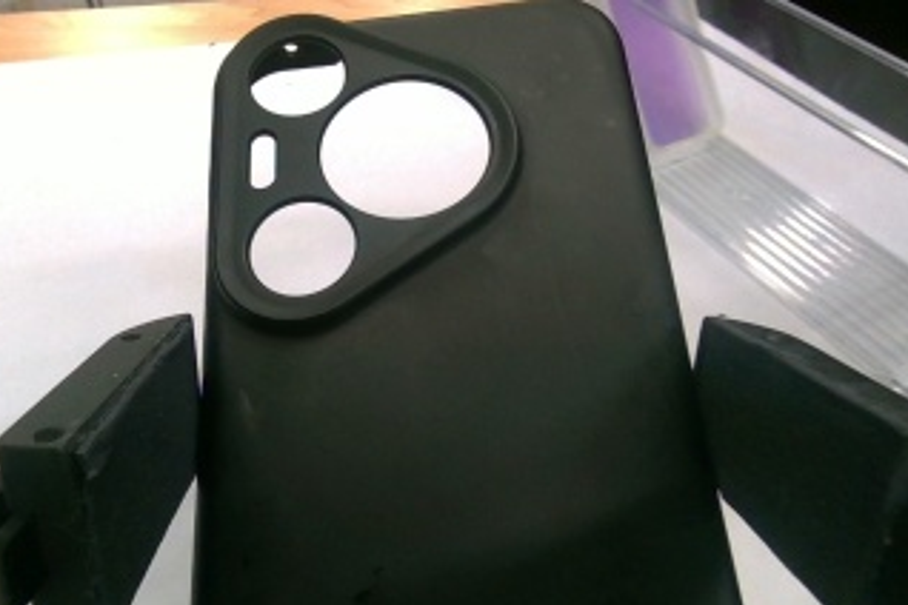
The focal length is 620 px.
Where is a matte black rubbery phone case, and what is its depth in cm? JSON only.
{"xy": [461, 529], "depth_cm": 7.5}
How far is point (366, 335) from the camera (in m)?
0.09
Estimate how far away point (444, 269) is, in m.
0.09
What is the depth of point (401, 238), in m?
0.09
